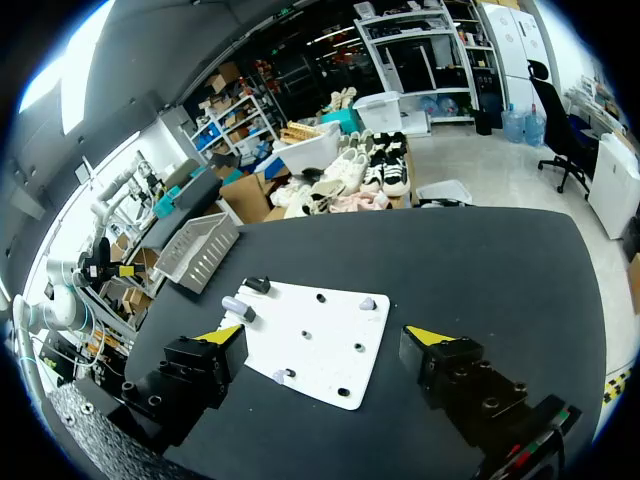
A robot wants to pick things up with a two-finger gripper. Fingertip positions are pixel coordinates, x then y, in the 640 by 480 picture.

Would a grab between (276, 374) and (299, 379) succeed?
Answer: Yes

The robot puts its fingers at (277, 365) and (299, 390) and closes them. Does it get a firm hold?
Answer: Yes

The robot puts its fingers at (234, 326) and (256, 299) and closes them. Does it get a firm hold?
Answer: Yes

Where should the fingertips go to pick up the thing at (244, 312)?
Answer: [[237, 323], [249, 301]]

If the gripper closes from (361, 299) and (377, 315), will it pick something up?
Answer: Yes

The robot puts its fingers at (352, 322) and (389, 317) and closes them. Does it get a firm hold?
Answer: No

